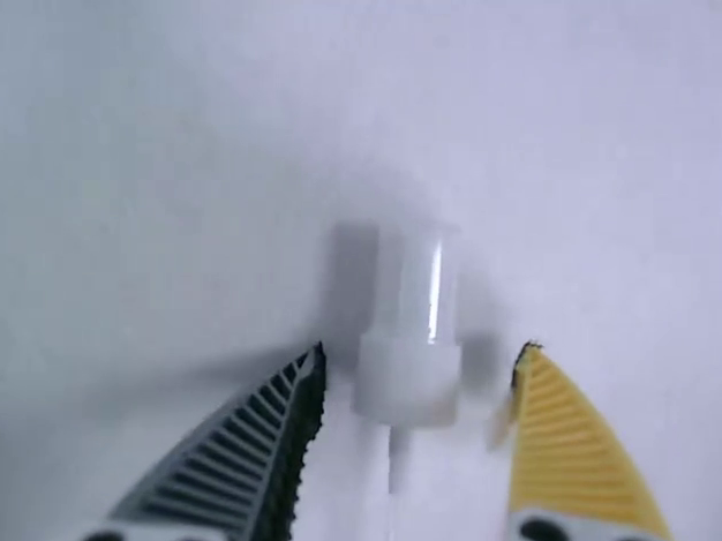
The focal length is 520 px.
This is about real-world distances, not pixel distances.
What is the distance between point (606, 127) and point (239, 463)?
0.125m

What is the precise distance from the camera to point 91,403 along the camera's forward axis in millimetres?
128

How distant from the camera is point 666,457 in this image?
149 millimetres

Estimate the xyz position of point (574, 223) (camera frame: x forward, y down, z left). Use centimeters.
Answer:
(14.2, -1.3, -5.8)

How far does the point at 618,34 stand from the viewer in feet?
0.467

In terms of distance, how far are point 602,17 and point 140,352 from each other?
15.0 centimetres

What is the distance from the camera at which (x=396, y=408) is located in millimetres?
121

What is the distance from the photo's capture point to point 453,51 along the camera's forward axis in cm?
13.6

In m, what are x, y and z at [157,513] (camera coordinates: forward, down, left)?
(0.081, 0.038, 0.032)

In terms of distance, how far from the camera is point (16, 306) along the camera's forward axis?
0.408 ft

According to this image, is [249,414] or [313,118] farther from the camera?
[313,118]

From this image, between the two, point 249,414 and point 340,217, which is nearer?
point 249,414

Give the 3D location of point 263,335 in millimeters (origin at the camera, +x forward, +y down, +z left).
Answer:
(132, 16, 25)

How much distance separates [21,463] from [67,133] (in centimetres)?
8.0

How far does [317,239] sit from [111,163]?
5.2 cm

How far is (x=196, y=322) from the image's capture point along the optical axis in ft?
0.426

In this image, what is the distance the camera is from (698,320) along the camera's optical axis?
0.147m

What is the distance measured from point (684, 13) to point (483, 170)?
2.93 inches

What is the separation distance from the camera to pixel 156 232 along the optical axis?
12.7 centimetres

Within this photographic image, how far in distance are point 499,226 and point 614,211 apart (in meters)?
0.033
